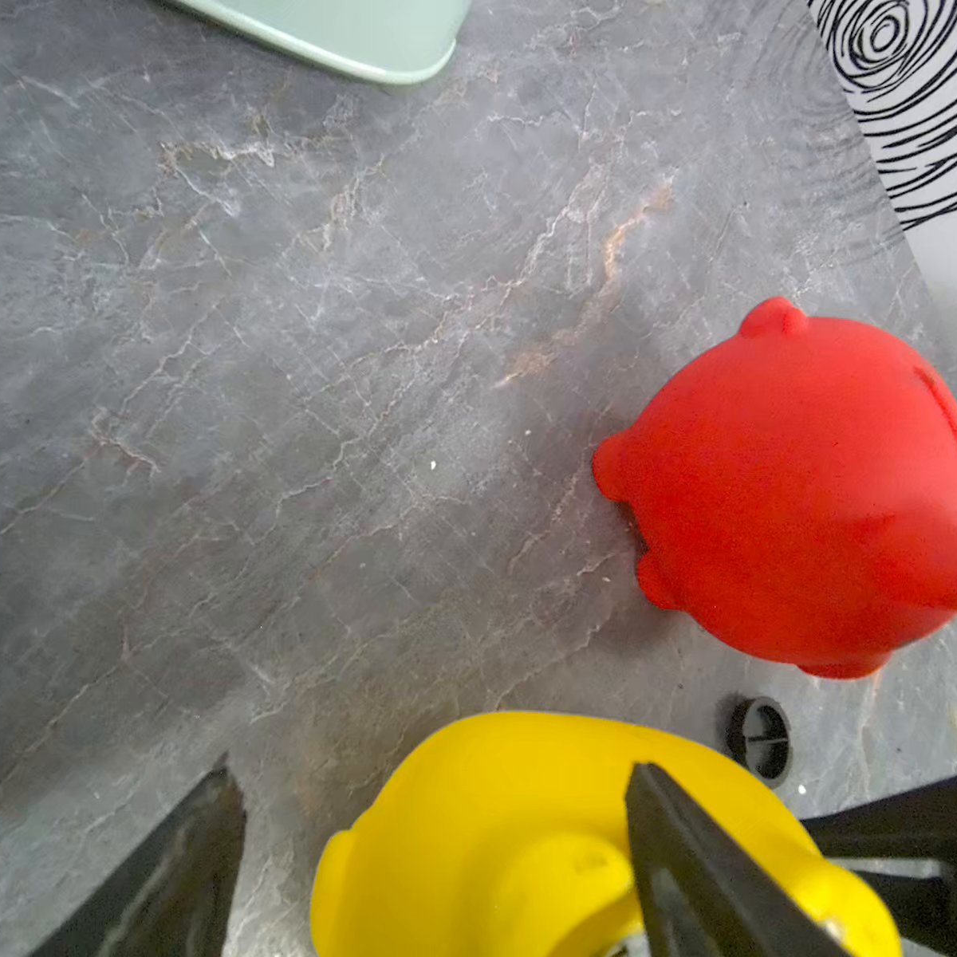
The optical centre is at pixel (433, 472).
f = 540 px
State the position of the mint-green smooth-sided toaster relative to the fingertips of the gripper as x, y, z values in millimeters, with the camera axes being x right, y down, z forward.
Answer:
-16, -193, 89
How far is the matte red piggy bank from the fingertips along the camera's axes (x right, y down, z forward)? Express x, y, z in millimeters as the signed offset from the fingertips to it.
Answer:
116, -40, 59
